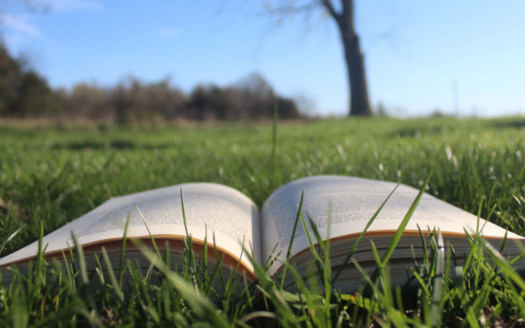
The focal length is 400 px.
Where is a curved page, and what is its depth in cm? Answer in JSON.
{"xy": [356, 211], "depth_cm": 19.9}
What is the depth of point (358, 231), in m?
0.187
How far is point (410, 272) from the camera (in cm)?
18.8
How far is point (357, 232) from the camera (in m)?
0.187
